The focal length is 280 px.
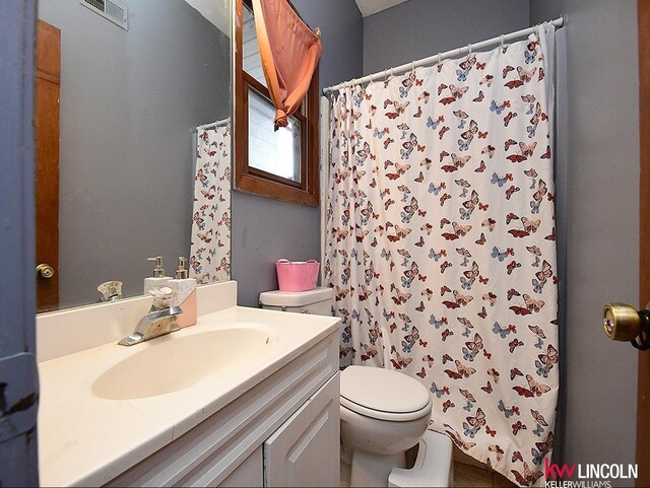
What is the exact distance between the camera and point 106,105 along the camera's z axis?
27.7 inches

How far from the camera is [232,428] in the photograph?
41 cm

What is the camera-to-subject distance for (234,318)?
0.86 m

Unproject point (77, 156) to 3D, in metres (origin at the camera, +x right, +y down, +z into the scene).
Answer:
(-0.57, -0.20, 0.65)

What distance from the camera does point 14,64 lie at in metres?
0.22

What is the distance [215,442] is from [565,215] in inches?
53.0

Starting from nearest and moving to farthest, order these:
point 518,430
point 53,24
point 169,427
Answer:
point 169,427 → point 53,24 → point 518,430

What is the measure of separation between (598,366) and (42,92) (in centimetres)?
143

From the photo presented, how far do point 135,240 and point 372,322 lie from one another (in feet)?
3.71

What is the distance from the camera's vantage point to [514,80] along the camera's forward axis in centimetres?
119

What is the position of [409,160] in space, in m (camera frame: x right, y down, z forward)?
(0.42, -0.41, 1.38)

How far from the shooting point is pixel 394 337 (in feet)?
4.62

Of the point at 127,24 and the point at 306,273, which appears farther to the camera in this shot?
the point at 306,273

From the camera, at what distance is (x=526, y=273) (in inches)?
45.3

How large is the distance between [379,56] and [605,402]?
2276mm

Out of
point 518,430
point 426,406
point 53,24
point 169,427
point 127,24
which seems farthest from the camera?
point 518,430

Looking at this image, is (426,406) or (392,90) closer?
(426,406)

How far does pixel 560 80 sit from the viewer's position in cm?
110

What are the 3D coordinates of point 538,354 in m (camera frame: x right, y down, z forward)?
(0.85, 0.44, 1.12)

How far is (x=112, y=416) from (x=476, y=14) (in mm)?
2535

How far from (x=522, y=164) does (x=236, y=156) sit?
1160 mm

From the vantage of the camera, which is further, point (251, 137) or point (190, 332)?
point (251, 137)

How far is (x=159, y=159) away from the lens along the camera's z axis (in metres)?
0.83
